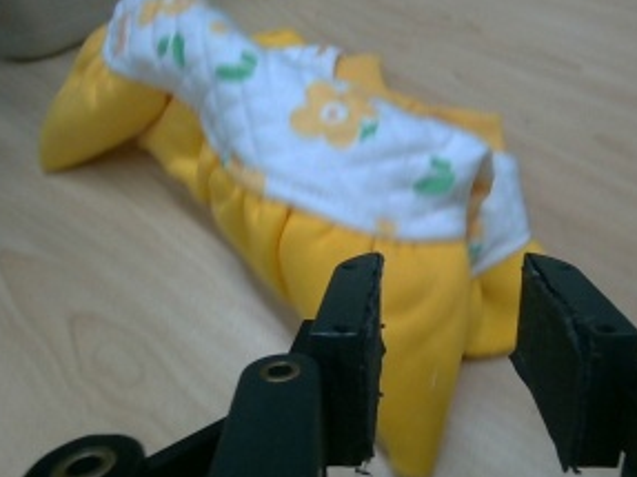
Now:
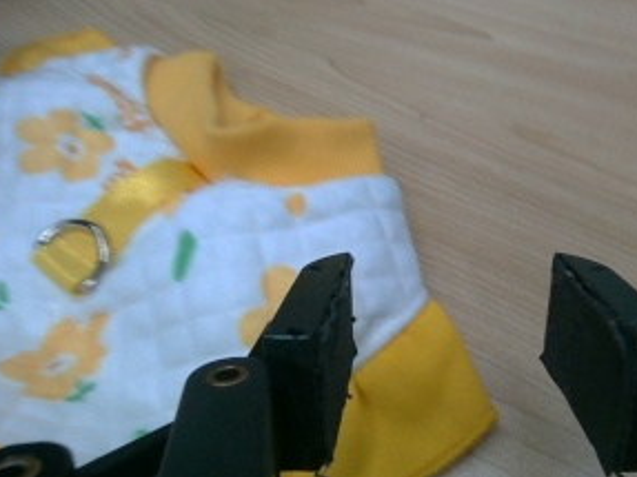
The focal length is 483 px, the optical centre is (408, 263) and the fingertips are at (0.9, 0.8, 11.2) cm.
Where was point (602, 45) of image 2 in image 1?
out of view
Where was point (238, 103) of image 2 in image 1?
[399, 94]
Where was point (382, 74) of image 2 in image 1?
[496, 88]
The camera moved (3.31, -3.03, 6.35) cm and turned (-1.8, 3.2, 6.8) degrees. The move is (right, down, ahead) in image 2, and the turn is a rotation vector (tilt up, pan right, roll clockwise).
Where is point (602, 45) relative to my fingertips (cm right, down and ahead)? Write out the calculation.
Match in image 1: out of view, so can't triangulate
Depth ≈ 21.1 cm
Right of the camera = (x − centre x) × depth ÷ focal length = (602 − 408) × 21.1 ÷ 483 = 8.5 cm
Down from the camera = (y − centre y) × depth ÷ focal length = (45 − 263) × 21.1 ÷ 483 = -9.5 cm
Offset = (right, down, depth) − fingertips = (8.5, -9.5, 21.1) − (0.9, 0.8, 11.2) = (7.6, -10.3, 9.9) cm
Between the fingers? no
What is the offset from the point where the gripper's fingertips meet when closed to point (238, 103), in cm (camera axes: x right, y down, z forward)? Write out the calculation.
Match in image 1: (399, 94)
Lens distortion: small
With the camera's turn undone = (399, 94) rotated by (1.8, -3.2, -6.8) degrees = (351, 80)
Shift in x = 351 − 238 = 113 px
Pixels from centre = 351 − 408 = -57 px
Depth = (focal length × move right − pixels from centre × move ahead) ÷ shift = (483 × 3.31 − (-57) × 6.35) ÷ 113 = (1598.73 − (-361.95)) ÷ 113 = 1960.68 ÷ 113 = 17.4 cm
Right of the camera = (x − centre x) × depth ÷ focal length = (238 − 408) × 17.4 ÷ 483 = -6.1 cm
Down from the camera = (y − centre y) × depth ÷ focal length = (103 − 263) × 17.4 ÷ 483 = -5.8 cm
Offset = (right, down, depth) − fingertips = (-6.1, -5.8, 17.4) − (0.9, 0.8, 11.2) = (-7.0, -6.6, 6.2) cm
Between the fingers? no
